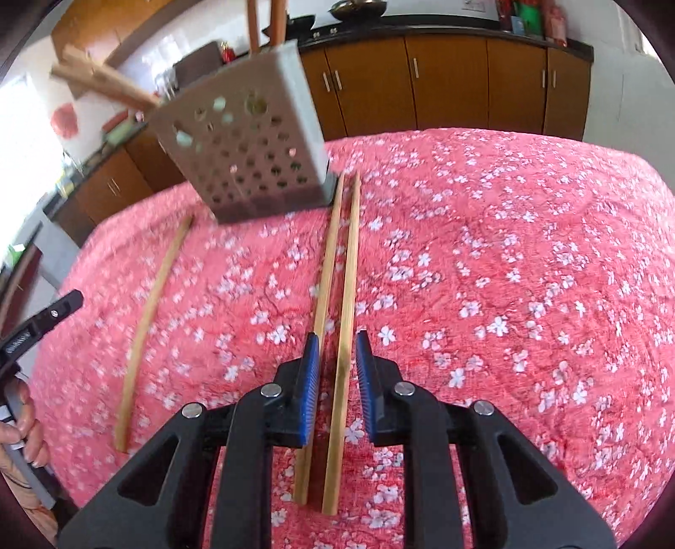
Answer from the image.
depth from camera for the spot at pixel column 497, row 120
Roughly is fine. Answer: Somewhere near 106 cm.
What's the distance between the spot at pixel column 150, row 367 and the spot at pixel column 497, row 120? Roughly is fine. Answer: roughly 166 cm
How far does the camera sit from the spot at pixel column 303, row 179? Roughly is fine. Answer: 21 cm or so.
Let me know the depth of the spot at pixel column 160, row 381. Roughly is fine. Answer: Maybe 16 cm.
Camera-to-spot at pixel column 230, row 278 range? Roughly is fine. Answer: That's 20 cm.
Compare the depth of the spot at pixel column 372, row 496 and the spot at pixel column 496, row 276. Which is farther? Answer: The spot at pixel column 496, row 276.
